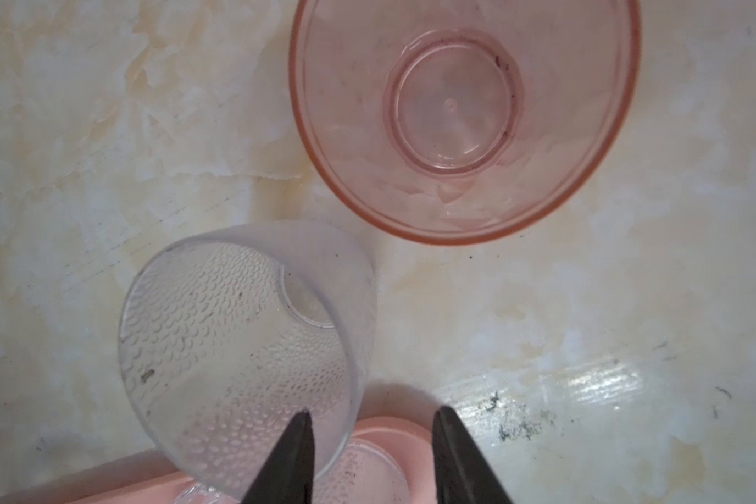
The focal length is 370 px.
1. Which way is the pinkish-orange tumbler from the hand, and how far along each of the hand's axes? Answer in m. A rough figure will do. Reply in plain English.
About 0.04 m right, 0.08 m up and 0.10 m forward.
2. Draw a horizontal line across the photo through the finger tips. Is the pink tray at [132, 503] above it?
No.
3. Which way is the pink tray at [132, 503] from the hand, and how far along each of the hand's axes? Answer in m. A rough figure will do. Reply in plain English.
About 0.14 m left, 0.16 m down and 0.07 m forward.
